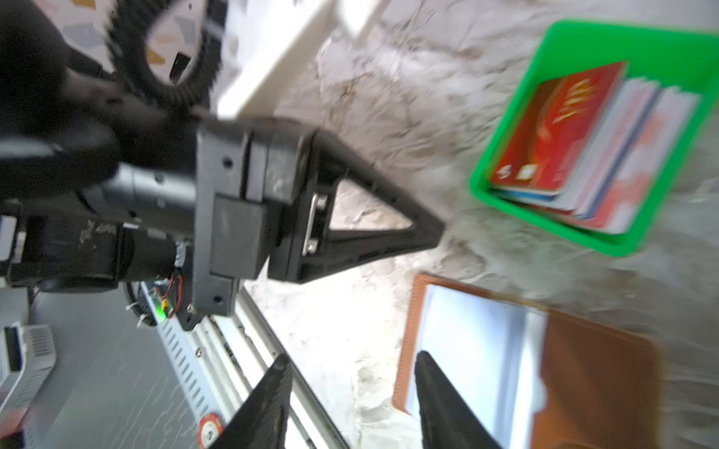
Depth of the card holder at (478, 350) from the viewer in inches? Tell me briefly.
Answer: 7.6 inches or so.
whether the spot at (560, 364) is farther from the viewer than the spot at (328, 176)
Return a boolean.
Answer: true
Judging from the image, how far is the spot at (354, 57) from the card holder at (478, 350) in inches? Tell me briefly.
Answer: Approximately 12.0 inches.
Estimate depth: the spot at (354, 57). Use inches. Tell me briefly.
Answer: Looks like 11.5 inches.
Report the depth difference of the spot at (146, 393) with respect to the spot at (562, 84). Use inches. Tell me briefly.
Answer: My estimate is 6.1 inches.
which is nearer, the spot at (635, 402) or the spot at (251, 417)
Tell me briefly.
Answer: The spot at (251, 417), I think.
